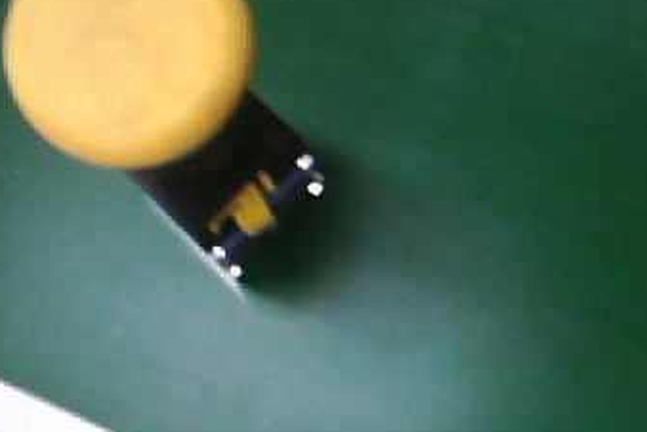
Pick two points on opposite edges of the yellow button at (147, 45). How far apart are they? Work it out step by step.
True size ~ 3.8 cm
Edges: (4, 45), (252, 45)
Size in the image = 252 - 4 = 248 px
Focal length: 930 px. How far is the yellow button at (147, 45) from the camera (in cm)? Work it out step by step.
Distance from the camera = focal length * true size / size in the image = 930 * 3.8 / 248 = 14.2 cm
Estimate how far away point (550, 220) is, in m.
0.207
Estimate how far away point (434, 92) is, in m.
0.215
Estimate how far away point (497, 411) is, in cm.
20.2
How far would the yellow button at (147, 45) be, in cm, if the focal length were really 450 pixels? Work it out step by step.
Distance from the camera = focal length * true size / size in the image = 450 * 3.8 / 248 = 6.9 cm
